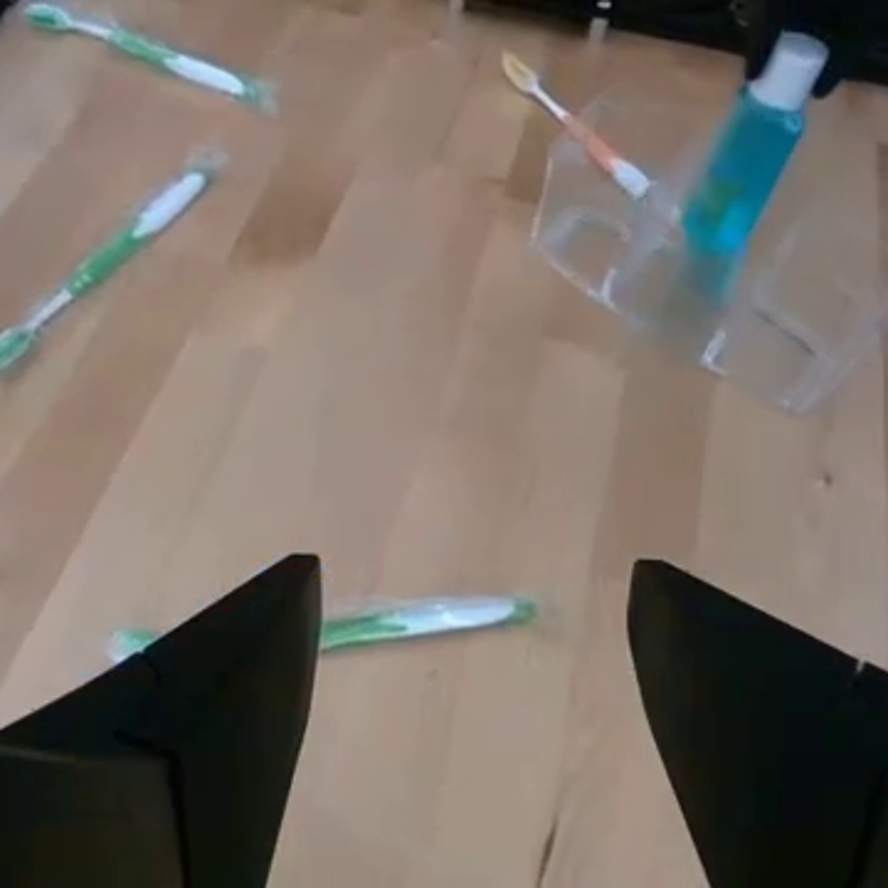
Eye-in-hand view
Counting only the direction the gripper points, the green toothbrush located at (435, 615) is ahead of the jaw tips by 0.21 metres.
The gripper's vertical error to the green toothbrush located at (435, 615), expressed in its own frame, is 0.13 metres down.
